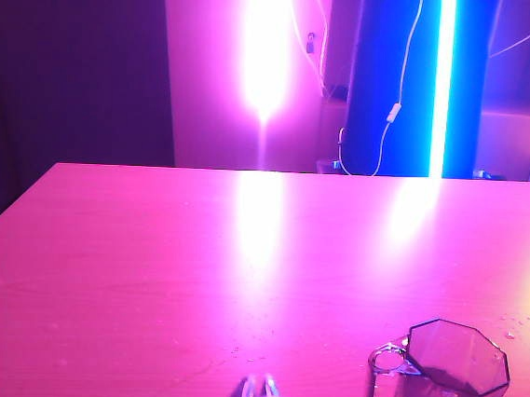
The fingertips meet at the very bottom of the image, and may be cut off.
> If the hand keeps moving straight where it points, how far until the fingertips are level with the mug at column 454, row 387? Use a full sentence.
Only counting the approach direction, the mug at column 454, row 387 is forward of the fingertip plane by 15.0 centimeters.
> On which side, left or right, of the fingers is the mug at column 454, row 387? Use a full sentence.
To grasp the mug at column 454, row 387, the jaws have to slide right.
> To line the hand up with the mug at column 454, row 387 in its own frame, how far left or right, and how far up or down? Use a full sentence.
Aligning the claw with the mug at column 454, row 387 in the end effector's frame takes 12.1 centimeters right and 17.4 centimeters down.
